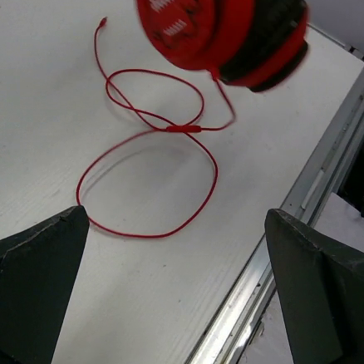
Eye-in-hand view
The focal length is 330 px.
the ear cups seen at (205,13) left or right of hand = right
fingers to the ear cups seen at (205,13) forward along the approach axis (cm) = 11.8
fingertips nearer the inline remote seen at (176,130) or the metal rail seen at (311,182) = inline remote
